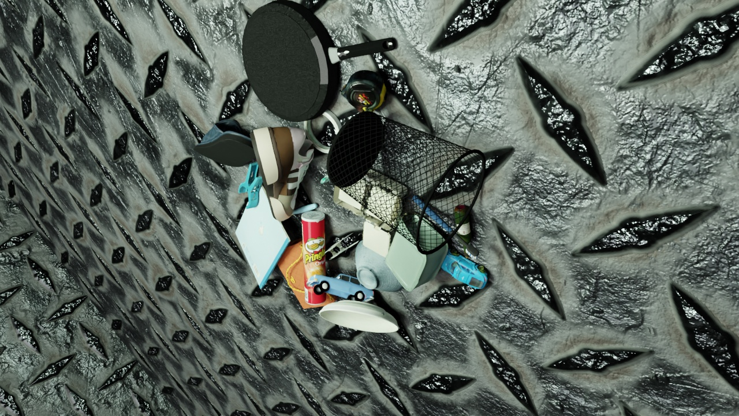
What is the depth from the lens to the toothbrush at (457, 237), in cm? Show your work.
Edge pixels: (414, 195), (476, 257)
Physical span parallel to the image plane ≈ 15.8 cm
Span in the image = √((476 - 414)² + (257 - 195)²) = 88 px
Focal length ≈ 530 px
Distance = focal length · physical span / span in the image = 530 · 15.8 / 88 = 95.2 cm
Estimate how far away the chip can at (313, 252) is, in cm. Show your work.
Edge pixels: (313, 210), (314, 305)
Physical span parallel to the image plane ≈ 21.6 cm
Span in the image = √((314 - 313)² + (305 - 210)²) = 95 px
Distance = focal length · physical span / span in the image = 530 · 21.6 / 95 = 120.5 cm
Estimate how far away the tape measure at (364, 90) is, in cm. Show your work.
Edge pixels: (341, 91), (386, 91)
Physical span parallel to the image plane ≈ 7.8 cm
Span in the image = 386 - 341 = 45 px
Distance = focal length · physical span / span in the image = 530 · 7.8 / 45 = 91.9 cm
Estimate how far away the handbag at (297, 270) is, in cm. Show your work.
Edge pixels: (287, 247), (321, 307)
Physical span parallel to the image plane ≈ 16.9 cm
Span in the image = √((321 - 287)² + (307 - 247)²) = 69 px
Distance = focal length · physical span / span in the image = 530 · 16.9 / 69 = 129.8 cm
